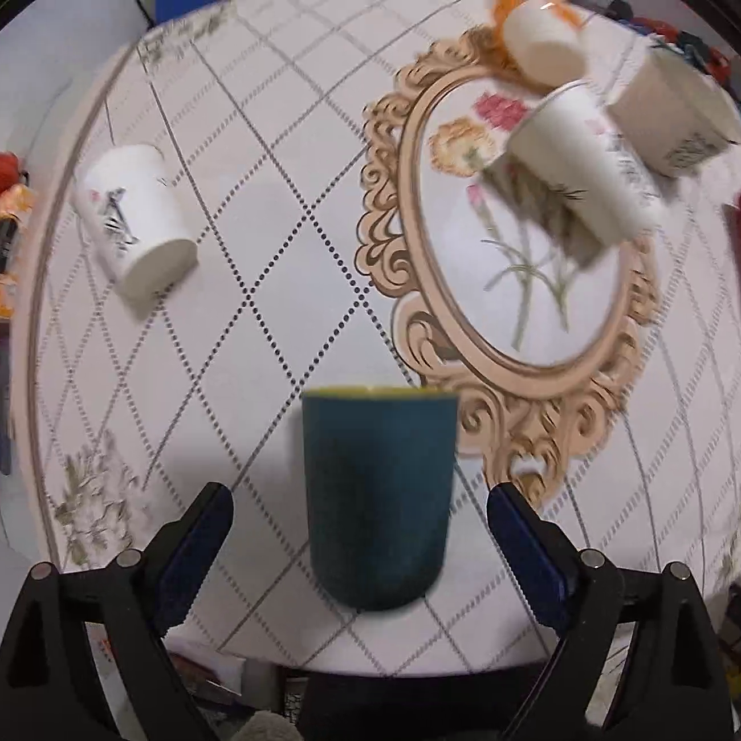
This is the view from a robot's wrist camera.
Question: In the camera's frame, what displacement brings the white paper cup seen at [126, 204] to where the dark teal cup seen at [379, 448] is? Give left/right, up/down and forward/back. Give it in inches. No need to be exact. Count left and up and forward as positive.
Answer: -5, -5, -1

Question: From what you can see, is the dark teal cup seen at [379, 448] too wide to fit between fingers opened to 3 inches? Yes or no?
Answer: no

